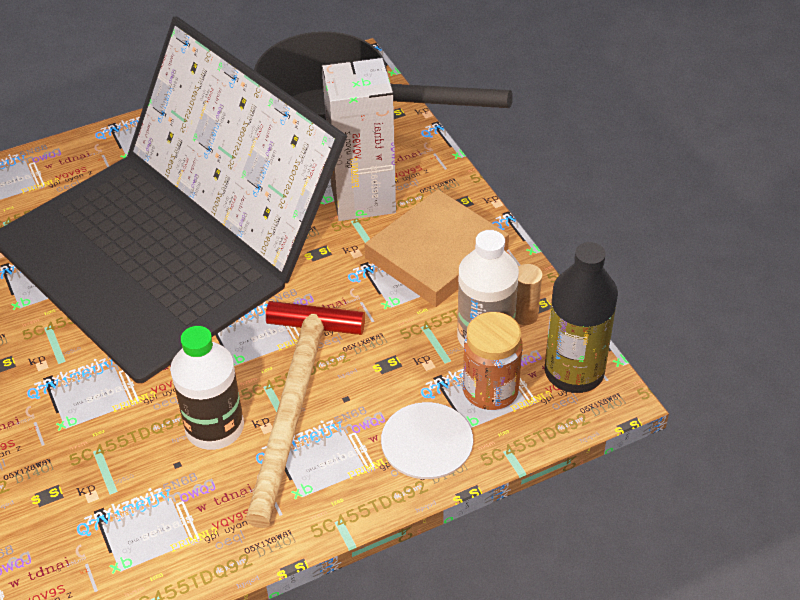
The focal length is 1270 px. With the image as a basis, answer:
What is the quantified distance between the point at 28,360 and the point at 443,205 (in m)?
0.518

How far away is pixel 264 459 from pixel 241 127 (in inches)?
16.64

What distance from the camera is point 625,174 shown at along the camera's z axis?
2982 mm

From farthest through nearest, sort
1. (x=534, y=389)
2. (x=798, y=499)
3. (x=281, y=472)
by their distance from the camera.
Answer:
(x=798, y=499) → (x=534, y=389) → (x=281, y=472)

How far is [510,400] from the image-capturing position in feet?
4.470

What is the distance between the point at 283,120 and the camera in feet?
4.805

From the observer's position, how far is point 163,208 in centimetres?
157.1

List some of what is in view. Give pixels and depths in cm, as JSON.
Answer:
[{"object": "bottle", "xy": [486, 281], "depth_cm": 134.1}, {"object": "jar", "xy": [492, 361], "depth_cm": 130.8}]

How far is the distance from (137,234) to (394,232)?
1.025 ft

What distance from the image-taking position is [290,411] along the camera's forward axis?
134.3cm

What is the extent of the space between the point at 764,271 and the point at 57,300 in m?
1.759

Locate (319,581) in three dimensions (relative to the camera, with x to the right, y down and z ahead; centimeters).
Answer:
(-14.4, 50.4, 227.7)

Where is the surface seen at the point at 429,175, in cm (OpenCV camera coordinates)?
(3.8, -15.9, 162.3)

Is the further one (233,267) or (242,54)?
(242,54)

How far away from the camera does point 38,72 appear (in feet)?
10.757

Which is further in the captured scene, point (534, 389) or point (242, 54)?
point (242, 54)

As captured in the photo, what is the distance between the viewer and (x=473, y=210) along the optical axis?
1.578 m

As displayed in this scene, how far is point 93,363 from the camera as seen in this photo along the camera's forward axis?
1423 millimetres
